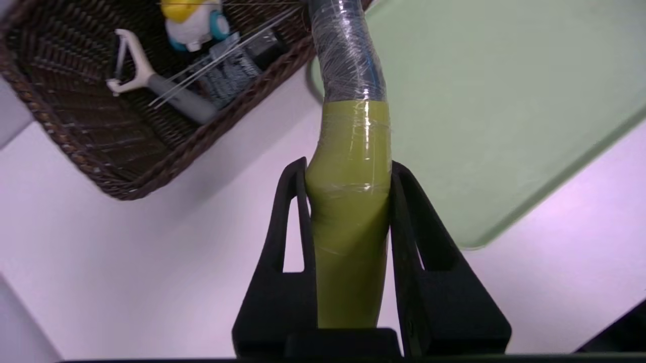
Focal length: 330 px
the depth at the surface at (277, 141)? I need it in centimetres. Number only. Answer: 36.5
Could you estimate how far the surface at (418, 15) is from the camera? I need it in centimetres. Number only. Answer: 35.2
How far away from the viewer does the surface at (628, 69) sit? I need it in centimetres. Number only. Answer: 32.6
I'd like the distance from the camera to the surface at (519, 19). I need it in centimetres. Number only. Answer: 33.9
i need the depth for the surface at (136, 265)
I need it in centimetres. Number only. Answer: 38.1
